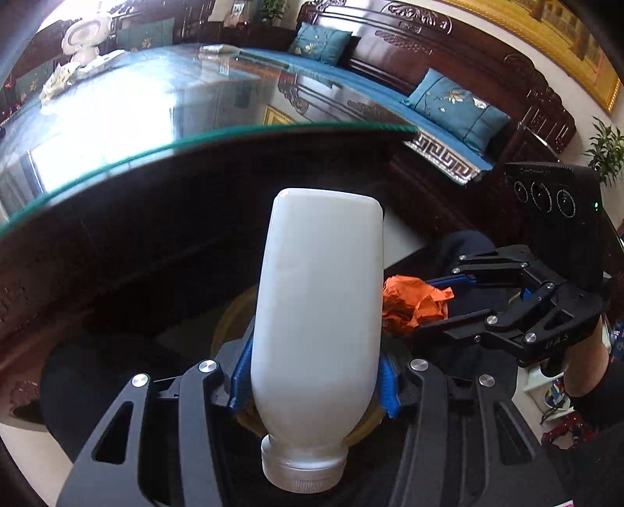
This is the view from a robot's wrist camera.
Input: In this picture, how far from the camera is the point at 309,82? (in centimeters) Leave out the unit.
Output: 35.2
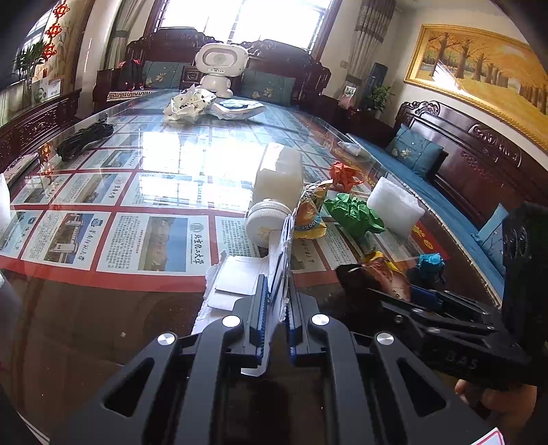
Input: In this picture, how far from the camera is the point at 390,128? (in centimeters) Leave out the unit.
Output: 151.7
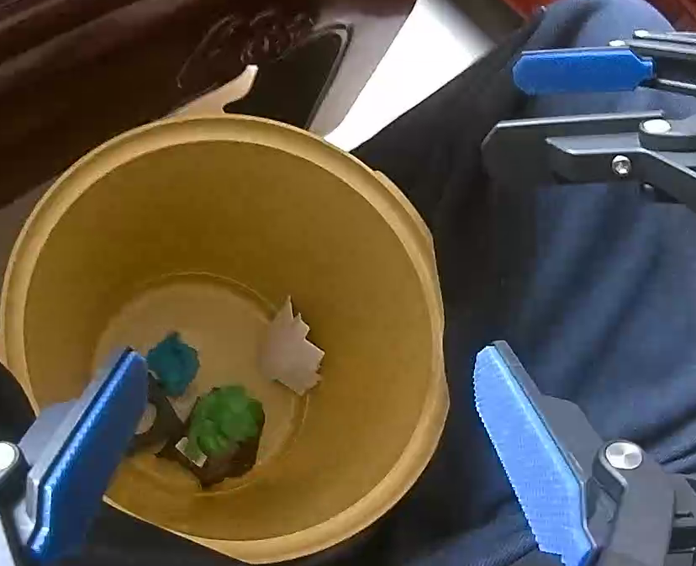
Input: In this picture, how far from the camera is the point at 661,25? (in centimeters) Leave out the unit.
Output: 23.1
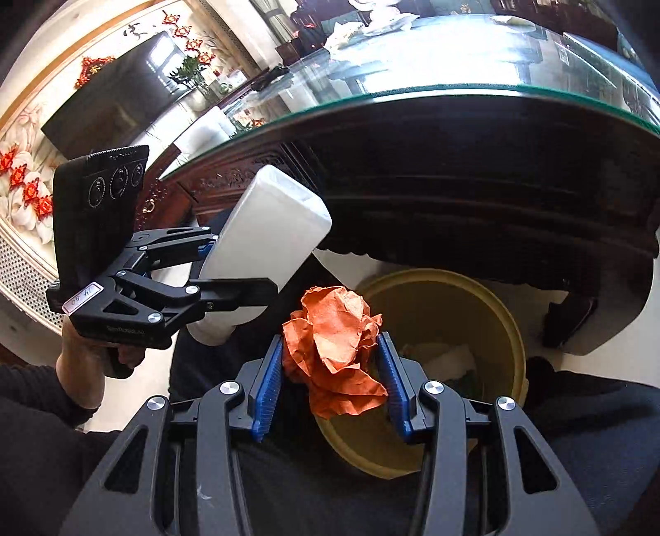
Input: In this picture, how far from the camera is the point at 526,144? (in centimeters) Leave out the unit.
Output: 13.3
